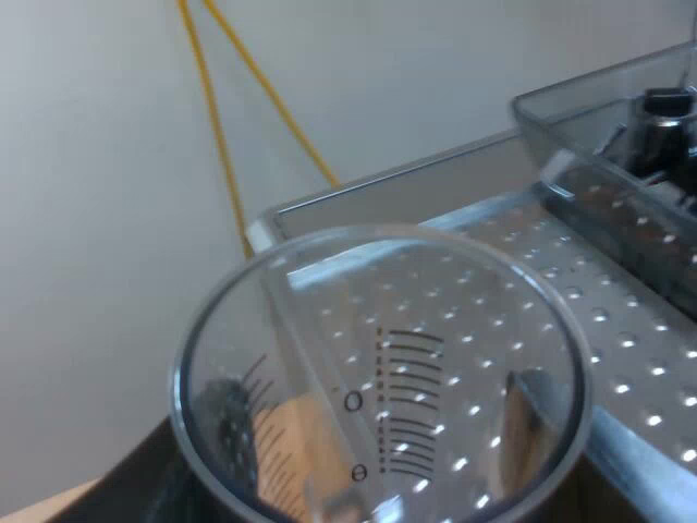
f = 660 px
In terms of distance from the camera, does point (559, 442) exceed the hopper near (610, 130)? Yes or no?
No.
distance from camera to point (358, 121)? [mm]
1078mm.
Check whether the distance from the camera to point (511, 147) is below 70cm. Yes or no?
Yes.
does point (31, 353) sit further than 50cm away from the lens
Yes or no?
Yes.
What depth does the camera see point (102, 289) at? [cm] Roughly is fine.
104cm.
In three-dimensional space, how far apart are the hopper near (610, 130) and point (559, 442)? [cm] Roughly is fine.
31cm.
